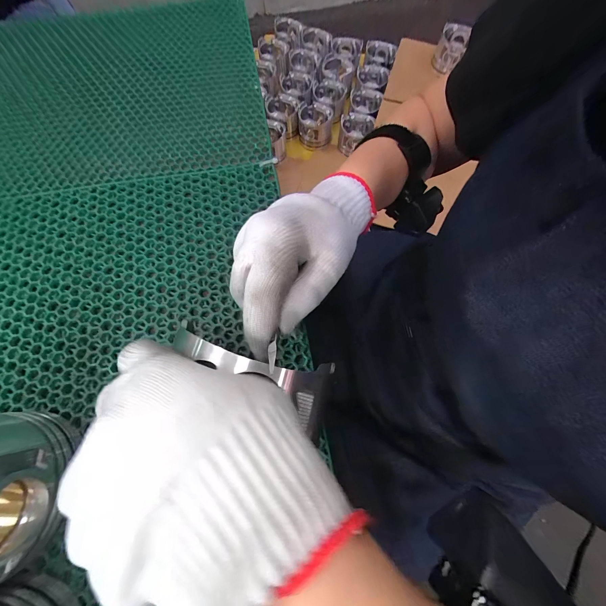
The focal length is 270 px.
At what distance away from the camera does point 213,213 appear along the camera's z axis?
0.299m

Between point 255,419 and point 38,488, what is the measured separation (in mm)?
182

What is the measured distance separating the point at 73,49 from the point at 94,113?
116mm

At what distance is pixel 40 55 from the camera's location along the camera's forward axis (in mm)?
361

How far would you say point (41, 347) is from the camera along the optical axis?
9.80 inches

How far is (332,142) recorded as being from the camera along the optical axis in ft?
2.997

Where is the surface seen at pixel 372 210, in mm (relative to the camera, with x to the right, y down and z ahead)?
(57, -75, 217)

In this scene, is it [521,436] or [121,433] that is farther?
[521,436]

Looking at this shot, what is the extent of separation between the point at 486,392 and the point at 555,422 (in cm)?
3.9

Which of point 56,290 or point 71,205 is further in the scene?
point 71,205

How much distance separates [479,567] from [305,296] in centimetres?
14.3

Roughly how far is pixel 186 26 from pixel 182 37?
0.103 feet

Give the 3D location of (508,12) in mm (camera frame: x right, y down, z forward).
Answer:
(162, -228, 209)

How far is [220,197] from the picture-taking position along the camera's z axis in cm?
30.6

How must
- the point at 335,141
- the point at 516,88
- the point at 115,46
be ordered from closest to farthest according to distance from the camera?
the point at 516,88
the point at 115,46
the point at 335,141

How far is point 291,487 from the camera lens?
0.088m

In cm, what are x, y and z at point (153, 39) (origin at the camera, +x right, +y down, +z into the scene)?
(-21.8, -38.5, 38.9)

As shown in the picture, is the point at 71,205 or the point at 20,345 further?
the point at 71,205

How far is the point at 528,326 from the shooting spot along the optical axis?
0.149m

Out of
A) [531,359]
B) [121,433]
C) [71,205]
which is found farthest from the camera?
[71,205]

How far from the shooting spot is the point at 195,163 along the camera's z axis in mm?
325

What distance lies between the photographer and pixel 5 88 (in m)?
0.351

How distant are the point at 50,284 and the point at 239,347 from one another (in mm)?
204
